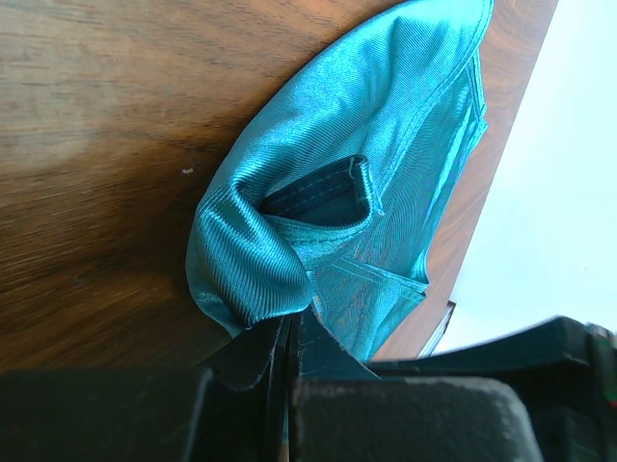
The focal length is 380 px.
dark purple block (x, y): Not in this picture.
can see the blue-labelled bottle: NO.
